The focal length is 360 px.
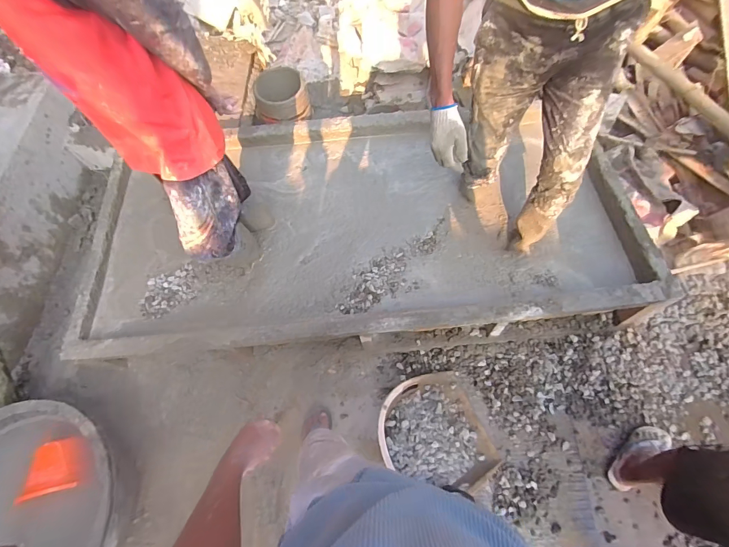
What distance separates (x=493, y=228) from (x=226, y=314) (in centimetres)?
105.6

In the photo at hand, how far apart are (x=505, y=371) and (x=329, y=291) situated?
756 millimetres

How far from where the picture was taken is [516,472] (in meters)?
1.280

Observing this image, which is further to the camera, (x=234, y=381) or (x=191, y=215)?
(x=234, y=381)

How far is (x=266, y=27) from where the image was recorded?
5.886 feet

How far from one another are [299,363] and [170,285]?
0.568m

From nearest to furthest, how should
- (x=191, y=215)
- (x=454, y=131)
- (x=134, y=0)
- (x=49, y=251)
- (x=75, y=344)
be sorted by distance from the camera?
(x=134, y=0), (x=454, y=131), (x=191, y=215), (x=75, y=344), (x=49, y=251)

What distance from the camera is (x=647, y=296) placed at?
1.114 meters

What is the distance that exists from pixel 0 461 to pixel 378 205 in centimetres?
159.2

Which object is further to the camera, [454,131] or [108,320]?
[108,320]

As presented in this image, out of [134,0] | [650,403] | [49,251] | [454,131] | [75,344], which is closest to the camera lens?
[134,0]

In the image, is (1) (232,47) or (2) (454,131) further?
(1) (232,47)

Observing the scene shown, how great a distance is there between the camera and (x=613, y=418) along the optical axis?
4.352ft

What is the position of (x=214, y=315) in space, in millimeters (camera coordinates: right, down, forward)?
(-543, 150, 1290)

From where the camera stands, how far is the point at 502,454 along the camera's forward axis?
1.313 m

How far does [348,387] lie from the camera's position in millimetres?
1422

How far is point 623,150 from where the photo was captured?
158.0cm

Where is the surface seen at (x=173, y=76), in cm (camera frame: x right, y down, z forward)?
(-38.5, -39.5, 71.7)

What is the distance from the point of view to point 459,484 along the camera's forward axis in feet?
4.088

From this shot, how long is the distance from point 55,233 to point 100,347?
0.807 meters

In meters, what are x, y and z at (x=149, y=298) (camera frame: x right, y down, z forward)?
(-0.785, 0.090, 1.305)

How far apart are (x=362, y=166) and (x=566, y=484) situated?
4.633 feet

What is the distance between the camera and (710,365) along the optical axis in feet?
4.421
